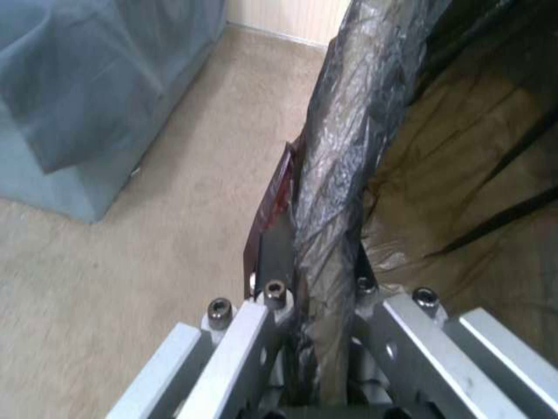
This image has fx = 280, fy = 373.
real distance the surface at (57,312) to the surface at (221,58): 67.4 centimeters
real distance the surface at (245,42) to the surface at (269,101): 26.8 centimeters
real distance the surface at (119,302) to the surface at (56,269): 11.7 centimeters
